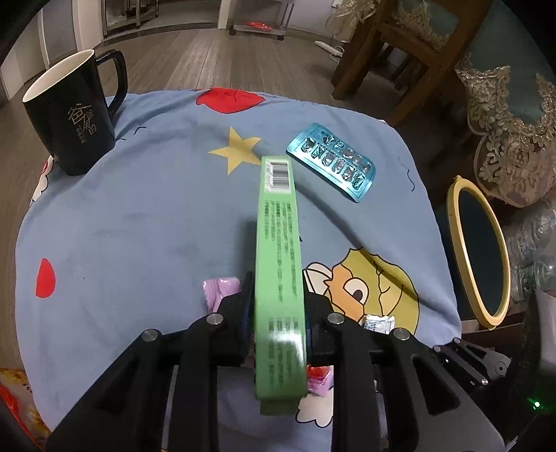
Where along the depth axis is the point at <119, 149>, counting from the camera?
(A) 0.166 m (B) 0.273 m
A
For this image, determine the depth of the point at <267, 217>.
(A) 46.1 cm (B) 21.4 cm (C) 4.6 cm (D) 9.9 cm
D
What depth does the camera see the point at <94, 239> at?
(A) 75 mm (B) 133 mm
B
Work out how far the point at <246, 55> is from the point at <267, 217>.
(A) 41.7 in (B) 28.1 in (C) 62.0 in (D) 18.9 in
A
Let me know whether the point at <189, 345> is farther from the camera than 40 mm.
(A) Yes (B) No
A
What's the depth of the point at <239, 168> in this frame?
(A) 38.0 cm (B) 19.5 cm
B
